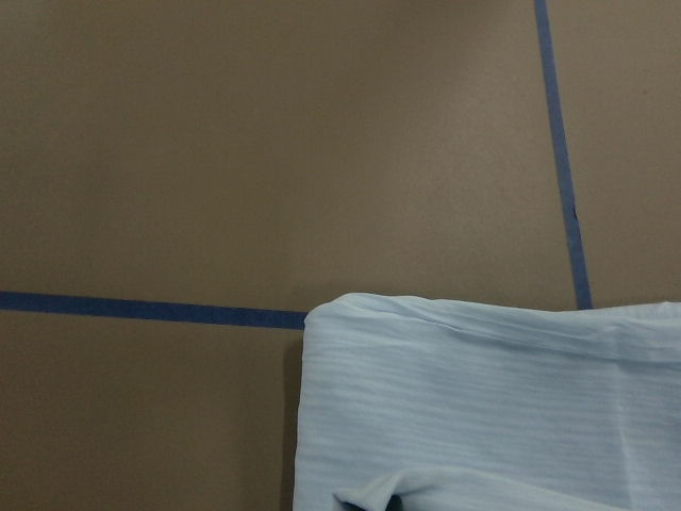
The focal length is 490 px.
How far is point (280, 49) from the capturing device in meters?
0.341

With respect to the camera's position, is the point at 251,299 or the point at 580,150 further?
the point at 580,150

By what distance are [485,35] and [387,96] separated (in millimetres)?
96

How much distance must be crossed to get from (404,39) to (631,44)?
178mm

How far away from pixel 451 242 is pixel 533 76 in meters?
0.149

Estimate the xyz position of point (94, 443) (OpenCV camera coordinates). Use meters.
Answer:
(-0.121, 0.091, 0.243)

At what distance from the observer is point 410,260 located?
297 millimetres

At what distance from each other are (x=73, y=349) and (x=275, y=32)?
9.52 inches

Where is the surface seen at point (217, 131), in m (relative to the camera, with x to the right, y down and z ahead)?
(-0.078, -0.080, 0.313)

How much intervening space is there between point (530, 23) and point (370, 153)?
0.173 m

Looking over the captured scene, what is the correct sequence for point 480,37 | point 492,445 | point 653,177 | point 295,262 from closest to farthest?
point 492,445
point 295,262
point 653,177
point 480,37

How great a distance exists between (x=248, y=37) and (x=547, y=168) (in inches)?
8.73

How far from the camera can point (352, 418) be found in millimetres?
249

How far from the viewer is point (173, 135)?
0.309m

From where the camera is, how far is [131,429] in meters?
0.246

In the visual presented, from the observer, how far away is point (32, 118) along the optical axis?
0.994ft

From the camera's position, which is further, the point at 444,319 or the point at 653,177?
the point at 653,177

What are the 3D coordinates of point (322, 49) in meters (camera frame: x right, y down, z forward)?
(-0.013, -0.145, 0.344)

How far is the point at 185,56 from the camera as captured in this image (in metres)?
0.330

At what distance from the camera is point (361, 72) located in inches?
13.39

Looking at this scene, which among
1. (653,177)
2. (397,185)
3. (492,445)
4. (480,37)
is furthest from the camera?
(480,37)

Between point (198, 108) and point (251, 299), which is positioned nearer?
point (251, 299)

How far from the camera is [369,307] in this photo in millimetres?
267
